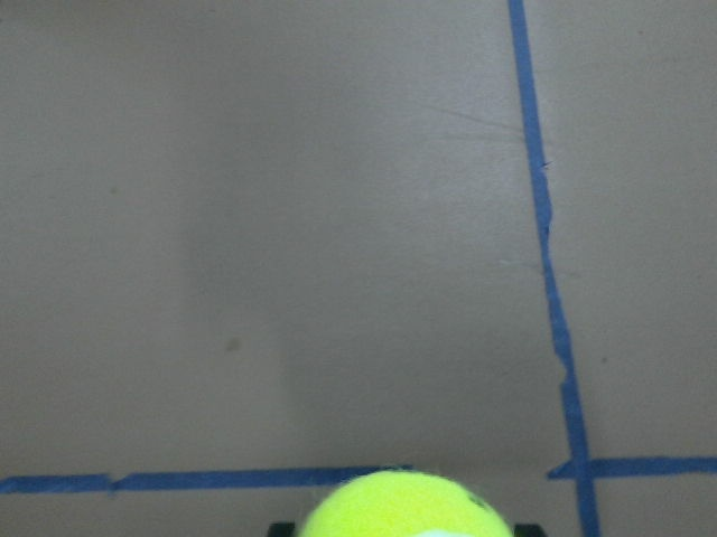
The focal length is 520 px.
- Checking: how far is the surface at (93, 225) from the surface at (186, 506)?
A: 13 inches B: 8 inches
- B: 8 inches
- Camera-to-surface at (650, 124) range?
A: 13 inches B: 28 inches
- A: 13 inches
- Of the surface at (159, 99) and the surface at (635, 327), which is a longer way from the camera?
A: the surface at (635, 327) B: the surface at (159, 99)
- B: the surface at (159, 99)
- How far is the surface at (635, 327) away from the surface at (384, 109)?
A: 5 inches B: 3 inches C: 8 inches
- C: 8 inches
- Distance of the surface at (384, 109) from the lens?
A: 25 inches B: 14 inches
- B: 14 inches
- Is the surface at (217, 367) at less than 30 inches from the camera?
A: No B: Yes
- B: Yes
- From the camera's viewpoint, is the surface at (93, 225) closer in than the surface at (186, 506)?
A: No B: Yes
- A: No
